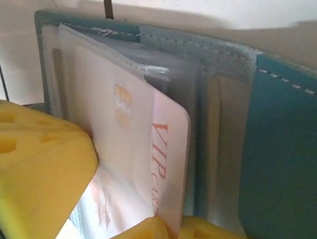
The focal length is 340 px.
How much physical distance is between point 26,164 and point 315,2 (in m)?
0.079

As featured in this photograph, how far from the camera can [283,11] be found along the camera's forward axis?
0.224ft

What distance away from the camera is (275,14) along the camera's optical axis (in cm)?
6.9

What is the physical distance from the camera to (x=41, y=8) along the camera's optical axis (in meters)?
0.133

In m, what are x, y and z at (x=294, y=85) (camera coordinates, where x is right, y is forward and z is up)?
(0.025, 0.062, 0.006)

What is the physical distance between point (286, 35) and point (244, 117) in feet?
0.071

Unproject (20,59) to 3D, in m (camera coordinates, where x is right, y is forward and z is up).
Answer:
(-0.066, 0.162, 0.029)

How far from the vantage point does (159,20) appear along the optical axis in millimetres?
92

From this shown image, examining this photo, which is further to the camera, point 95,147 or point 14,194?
point 95,147

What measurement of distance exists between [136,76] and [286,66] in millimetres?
35

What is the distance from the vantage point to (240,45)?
7.6cm

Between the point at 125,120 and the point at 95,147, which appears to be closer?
the point at 125,120

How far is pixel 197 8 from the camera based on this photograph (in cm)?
8.2

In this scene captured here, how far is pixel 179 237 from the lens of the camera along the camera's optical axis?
0.078 meters

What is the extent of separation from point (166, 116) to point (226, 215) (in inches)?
1.49

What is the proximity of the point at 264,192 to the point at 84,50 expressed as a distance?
0.215 ft

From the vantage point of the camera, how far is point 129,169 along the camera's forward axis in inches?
3.83

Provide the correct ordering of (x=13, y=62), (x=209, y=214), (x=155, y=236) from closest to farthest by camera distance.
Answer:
1. (x=155, y=236)
2. (x=209, y=214)
3. (x=13, y=62)

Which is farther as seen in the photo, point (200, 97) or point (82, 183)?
point (82, 183)

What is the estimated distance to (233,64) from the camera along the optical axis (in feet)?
0.258

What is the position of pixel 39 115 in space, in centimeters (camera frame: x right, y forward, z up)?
(-4.1, 11.8, 0.2)

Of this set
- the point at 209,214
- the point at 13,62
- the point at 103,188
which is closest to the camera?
the point at 209,214

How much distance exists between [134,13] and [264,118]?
51 millimetres
